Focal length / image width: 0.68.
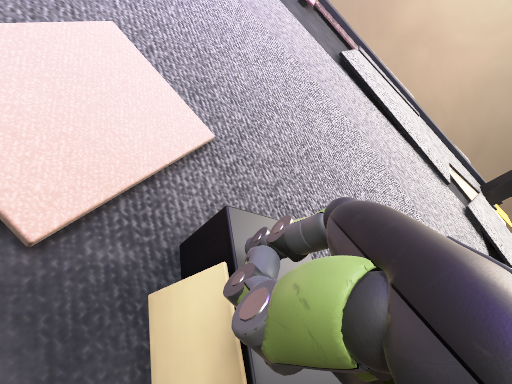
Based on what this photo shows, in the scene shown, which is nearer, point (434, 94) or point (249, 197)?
point (249, 197)

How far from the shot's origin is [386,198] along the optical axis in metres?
0.591

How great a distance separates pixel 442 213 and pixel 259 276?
0.747 m

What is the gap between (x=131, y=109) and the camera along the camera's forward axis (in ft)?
0.953

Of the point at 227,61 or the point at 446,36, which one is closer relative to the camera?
the point at 227,61

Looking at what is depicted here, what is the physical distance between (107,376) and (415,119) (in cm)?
111.8

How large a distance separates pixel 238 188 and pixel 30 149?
17.7cm

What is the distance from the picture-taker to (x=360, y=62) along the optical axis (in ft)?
3.296

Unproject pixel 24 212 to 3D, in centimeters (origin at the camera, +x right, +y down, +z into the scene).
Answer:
(-12.7, 1.1, 19.2)

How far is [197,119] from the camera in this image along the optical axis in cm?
34.4

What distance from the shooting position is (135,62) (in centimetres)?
32.8

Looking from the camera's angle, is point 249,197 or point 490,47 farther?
point 490,47

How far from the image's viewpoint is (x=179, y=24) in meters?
0.443

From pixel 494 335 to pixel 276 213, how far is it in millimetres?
303

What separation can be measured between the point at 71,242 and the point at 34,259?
0.022m

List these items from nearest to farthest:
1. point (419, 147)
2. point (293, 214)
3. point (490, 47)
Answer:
point (293, 214) < point (419, 147) < point (490, 47)

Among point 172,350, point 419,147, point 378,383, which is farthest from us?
point 419,147

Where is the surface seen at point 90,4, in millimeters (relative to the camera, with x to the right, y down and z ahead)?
(-163, -185, 345)

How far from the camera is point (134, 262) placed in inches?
8.94

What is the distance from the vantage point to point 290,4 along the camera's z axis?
0.925 meters

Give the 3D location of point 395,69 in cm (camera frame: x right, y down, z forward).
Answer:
(76.5, -67.2, 192.2)

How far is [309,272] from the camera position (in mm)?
97

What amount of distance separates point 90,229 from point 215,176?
13.2 centimetres
